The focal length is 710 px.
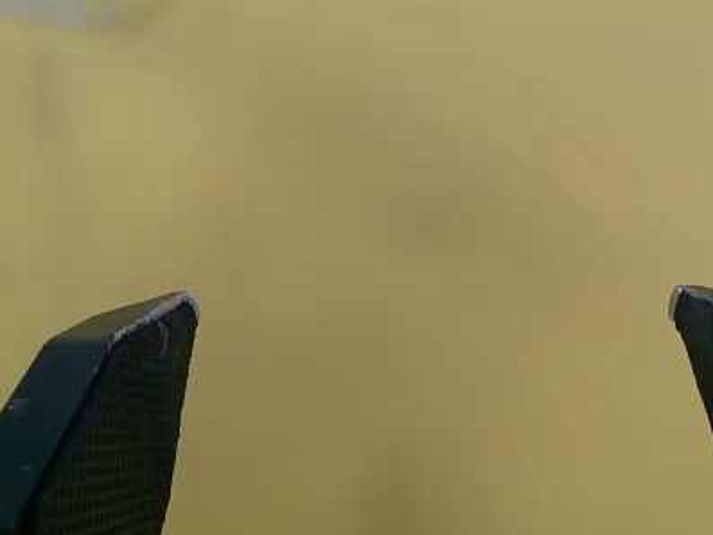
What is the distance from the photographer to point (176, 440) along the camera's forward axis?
94mm

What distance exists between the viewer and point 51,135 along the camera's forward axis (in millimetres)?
174

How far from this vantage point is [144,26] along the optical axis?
0.636 feet

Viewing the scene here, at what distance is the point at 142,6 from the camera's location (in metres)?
0.197

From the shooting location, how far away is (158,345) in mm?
88

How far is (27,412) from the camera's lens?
0.066 metres

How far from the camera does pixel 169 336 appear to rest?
93 mm
